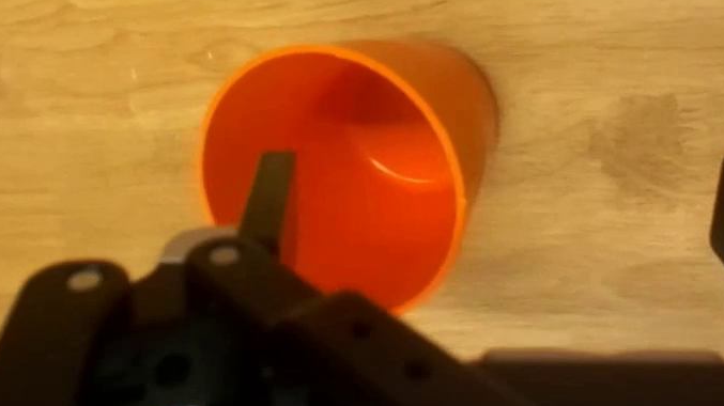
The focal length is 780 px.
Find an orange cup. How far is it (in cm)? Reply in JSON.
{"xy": [379, 107], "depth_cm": 28.4}
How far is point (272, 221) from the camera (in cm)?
12.8
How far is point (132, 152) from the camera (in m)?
0.33
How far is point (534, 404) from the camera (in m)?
0.09
